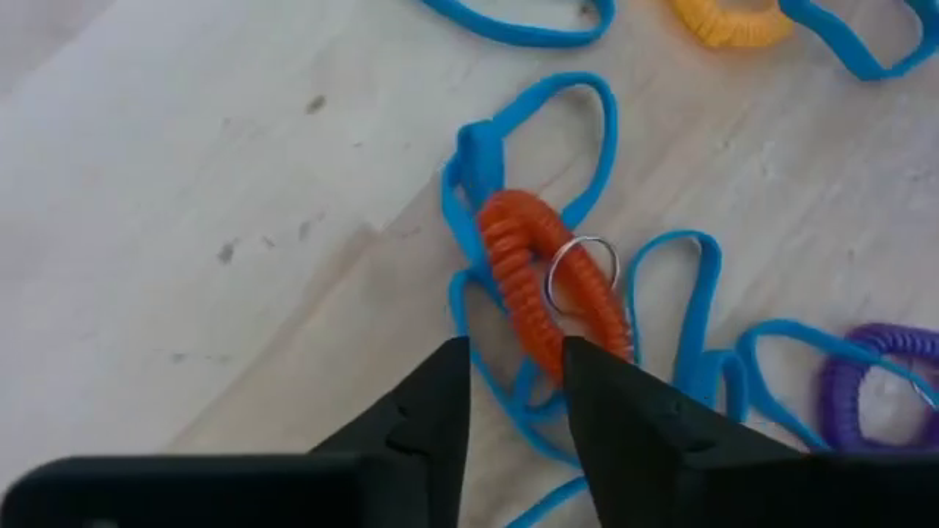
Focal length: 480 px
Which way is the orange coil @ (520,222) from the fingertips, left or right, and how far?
right by 0.002 m
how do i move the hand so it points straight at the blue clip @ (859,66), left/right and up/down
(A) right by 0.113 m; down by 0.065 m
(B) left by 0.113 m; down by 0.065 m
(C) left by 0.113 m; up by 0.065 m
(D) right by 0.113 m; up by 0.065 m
D
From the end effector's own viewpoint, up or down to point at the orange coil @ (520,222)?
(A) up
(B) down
A
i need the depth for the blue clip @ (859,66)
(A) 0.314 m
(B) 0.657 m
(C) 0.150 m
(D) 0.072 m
C
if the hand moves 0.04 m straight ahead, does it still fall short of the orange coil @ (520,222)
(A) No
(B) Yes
A
